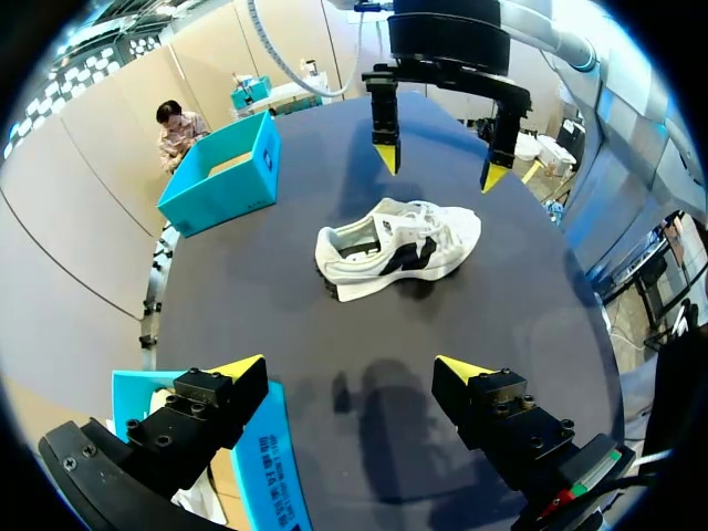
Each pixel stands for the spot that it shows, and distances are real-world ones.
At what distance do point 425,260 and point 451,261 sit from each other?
0.050m

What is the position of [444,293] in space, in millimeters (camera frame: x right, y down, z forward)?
(151, 37, 360)

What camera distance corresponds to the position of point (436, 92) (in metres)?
1.690

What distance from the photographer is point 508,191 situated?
455mm

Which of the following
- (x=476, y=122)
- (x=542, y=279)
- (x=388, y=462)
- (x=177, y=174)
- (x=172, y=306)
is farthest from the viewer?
(x=476, y=122)

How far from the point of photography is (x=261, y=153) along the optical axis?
48.6cm

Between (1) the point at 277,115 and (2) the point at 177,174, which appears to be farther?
(1) the point at 277,115

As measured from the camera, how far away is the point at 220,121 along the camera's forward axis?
216.8 centimetres

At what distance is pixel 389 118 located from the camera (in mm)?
169

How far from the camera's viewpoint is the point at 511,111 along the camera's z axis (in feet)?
0.385

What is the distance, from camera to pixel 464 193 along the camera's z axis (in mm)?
468

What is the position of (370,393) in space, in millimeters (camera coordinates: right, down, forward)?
(26, 175, 302)

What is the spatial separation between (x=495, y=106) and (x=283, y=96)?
2.126 meters

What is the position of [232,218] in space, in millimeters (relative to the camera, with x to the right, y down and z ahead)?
(-308, -137, 541)

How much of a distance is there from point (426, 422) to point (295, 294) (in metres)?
0.297

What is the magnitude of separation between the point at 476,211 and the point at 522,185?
0.210m

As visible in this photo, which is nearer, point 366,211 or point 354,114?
point 366,211

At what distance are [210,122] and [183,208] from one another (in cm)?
279.0

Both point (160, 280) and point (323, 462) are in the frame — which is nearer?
point (323, 462)

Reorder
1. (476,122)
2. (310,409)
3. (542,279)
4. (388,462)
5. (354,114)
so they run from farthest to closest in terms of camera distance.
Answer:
(476,122), (354,114), (542,279), (310,409), (388,462)

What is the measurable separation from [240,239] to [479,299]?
19.93 inches

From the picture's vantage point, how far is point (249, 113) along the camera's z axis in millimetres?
1493

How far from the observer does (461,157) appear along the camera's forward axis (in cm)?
53.7
